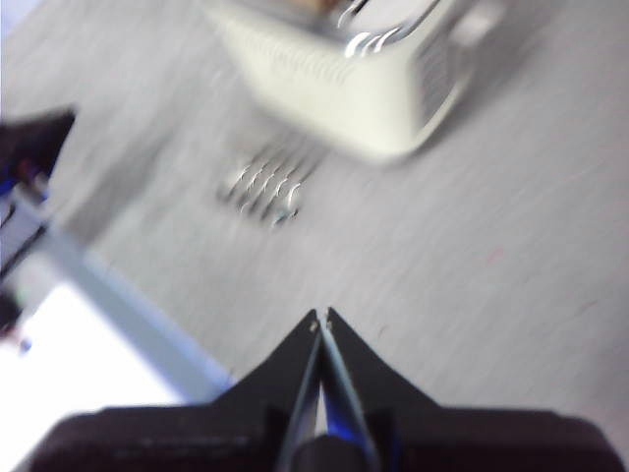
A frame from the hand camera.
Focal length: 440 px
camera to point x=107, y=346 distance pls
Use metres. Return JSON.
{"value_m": 0.510}
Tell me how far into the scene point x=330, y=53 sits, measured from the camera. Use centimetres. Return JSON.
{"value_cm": 36.6}
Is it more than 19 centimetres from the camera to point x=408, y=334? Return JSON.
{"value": true}
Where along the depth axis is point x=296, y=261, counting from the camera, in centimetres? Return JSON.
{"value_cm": 49.0}
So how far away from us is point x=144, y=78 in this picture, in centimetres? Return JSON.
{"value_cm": 66.5}
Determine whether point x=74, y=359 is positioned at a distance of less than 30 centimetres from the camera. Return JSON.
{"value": false}
